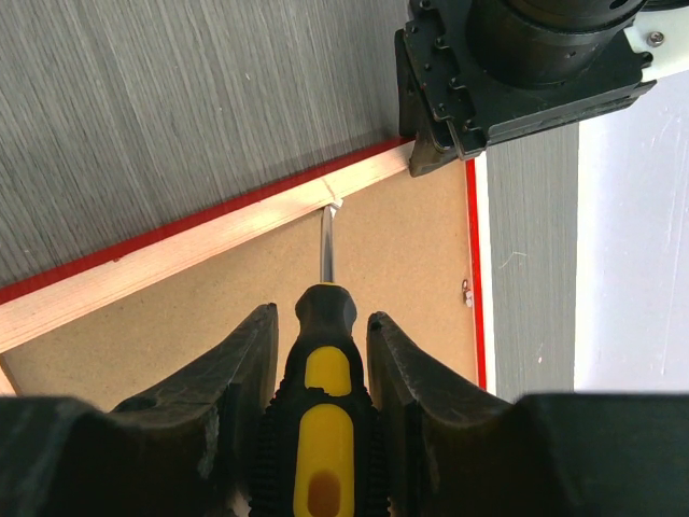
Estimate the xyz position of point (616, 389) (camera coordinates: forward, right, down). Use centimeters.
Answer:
(66.2, 38.4, 18.5)

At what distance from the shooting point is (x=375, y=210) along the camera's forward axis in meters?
0.290

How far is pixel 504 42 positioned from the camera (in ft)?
0.594

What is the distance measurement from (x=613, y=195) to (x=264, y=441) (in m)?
0.573

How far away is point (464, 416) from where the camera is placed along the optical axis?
0.067 metres

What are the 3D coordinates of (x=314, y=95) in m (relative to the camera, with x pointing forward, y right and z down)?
(0.253, -0.016, -0.089)

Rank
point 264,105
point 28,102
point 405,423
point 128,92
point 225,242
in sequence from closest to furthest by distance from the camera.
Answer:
point 405,423, point 28,102, point 128,92, point 225,242, point 264,105

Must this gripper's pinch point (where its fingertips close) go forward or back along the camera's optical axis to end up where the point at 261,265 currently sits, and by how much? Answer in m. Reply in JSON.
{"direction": "forward", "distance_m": 0.089}

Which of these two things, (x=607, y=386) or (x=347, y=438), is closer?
(x=347, y=438)

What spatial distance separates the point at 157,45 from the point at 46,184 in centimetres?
7.2

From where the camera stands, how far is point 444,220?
0.344m

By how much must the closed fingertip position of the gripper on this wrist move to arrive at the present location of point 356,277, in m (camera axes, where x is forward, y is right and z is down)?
(0.140, 0.015, -0.008)

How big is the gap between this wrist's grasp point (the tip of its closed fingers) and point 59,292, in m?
0.099

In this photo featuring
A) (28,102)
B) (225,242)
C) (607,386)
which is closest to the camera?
(28,102)

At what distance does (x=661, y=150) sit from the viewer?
1.647 feet

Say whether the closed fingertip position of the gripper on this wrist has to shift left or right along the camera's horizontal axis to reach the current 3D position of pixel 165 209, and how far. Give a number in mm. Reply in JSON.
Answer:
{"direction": "left", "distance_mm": 72}

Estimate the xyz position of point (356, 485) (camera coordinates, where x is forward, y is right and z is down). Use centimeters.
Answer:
(9.5, 0.3, 4.7)

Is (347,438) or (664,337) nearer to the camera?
(347,438)

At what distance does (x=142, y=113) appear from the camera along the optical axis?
19.1 centimetres

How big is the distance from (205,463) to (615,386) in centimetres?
73.1

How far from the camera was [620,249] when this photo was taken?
574 mm

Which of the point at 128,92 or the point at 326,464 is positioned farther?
the point at 128,92

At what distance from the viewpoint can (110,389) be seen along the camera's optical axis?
0.194 metres

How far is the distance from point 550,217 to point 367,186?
30.6 centimetres

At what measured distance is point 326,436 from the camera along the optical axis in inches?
3.85

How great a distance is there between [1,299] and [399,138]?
0.229 meters

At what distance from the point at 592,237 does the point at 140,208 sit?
0.555 m
